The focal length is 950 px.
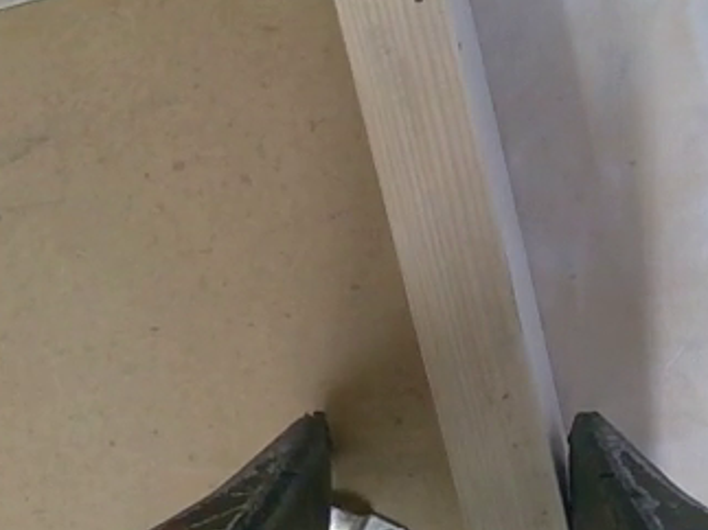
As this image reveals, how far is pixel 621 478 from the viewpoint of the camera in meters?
0.109

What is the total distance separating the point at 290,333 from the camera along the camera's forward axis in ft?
0.513

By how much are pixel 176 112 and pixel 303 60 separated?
0.071 ft

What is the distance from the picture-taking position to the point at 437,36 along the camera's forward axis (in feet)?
0.432

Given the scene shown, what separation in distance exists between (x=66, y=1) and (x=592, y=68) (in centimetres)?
7.9

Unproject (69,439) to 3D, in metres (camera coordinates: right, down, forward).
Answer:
(-0.049, 0.031, 0.171)

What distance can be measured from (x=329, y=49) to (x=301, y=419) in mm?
57

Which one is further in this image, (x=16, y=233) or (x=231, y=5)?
(x=16, y=233)

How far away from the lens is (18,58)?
15.3 centimetres

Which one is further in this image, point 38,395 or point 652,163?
point 38,395

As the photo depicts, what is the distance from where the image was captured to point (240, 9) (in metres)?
0.143

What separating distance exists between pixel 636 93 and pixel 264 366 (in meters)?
0.074

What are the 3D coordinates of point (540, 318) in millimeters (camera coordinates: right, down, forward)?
(30, 9, 148)

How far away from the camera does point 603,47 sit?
137mm

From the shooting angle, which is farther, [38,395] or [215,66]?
[38,395]

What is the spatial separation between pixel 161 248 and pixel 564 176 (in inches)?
2.58

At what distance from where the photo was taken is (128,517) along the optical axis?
0.171 meters

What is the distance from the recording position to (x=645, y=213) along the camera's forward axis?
141 millimetres

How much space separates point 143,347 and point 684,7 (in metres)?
0.102

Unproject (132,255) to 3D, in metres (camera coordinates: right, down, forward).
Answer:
(-0.035, -0.001, 0.159)

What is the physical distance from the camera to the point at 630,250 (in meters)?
0.143
